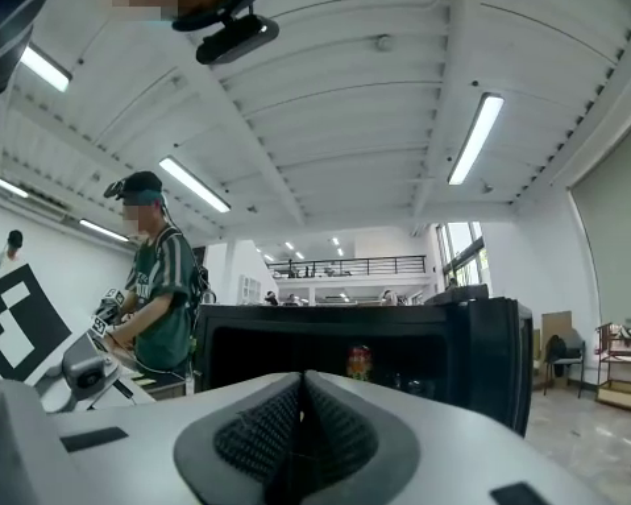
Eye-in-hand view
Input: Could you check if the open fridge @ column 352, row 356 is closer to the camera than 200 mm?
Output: nope
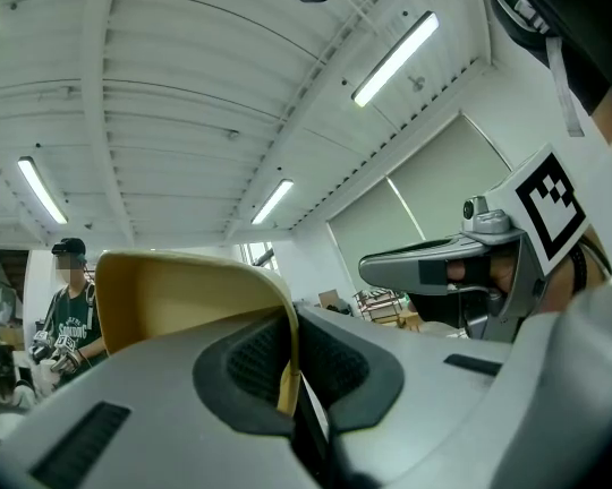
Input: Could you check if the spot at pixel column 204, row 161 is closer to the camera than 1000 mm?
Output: nope
